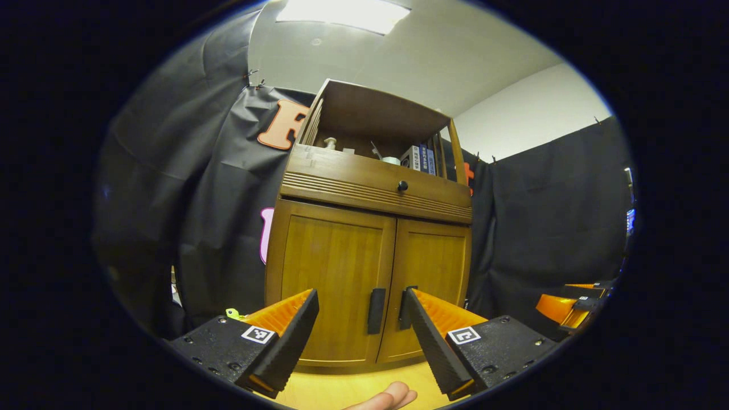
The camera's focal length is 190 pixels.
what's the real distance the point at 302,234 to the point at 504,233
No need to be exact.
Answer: 1215mm
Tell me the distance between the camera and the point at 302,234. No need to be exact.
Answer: 337mm
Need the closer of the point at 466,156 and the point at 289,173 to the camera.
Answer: the point at 289,173
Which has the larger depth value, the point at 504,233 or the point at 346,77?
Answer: the point at 346,77
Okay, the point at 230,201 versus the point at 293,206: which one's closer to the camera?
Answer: the point at 293,206
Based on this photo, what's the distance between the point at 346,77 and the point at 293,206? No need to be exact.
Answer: 2023mm
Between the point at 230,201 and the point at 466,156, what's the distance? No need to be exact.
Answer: 1409mm
